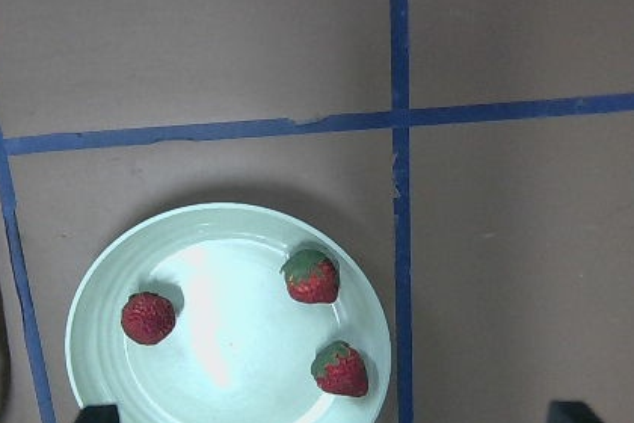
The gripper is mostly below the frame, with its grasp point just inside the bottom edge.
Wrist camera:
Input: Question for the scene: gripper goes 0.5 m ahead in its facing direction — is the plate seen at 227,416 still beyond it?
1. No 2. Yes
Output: 1.
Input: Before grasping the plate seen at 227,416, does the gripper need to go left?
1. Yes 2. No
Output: 1.
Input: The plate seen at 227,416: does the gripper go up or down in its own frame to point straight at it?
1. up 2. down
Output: 2.
